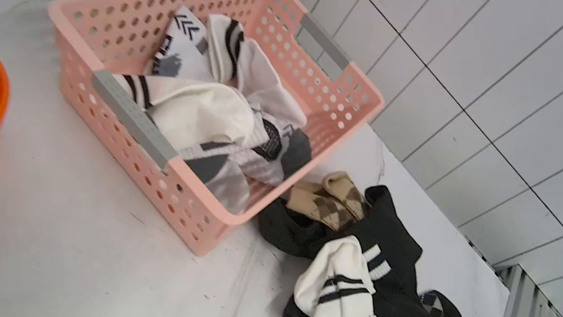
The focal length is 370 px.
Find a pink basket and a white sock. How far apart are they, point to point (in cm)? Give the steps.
Pink basket: pixel (110, 23), depth ≈ 32.0 cm
White sock: pixel (333, 287), depth ≈ 32.3 cm
Gap in the image plane ≈ 28.9 cm
Depth gap = 32.3 - 32.0 = 0.3 cm
Straight-line distance = √(gap in the image plane² + depth gap²) = √(28.9² + 0.3²) = 28.9 cm
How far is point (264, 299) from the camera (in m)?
0.342
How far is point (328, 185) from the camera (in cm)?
39.2
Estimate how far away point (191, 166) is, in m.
0.323
